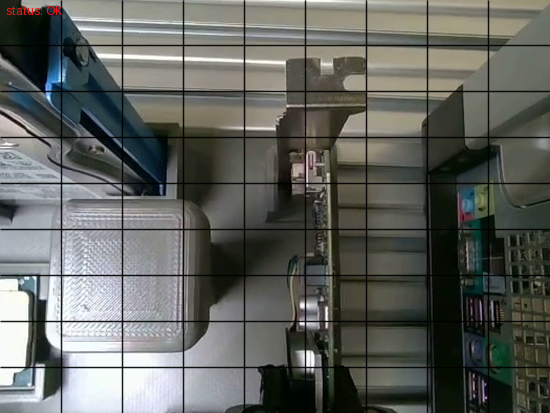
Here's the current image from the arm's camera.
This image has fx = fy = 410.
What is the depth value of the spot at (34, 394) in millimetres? Approx. 188 mm.
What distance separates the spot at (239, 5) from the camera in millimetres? Approx. 246 mm.
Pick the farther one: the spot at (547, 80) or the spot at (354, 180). The spot at (354, 180).
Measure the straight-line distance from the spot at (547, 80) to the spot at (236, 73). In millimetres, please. Approx. 157 mm.
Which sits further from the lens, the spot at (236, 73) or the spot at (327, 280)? The spot at (236, 73).
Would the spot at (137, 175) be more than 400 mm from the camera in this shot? No.
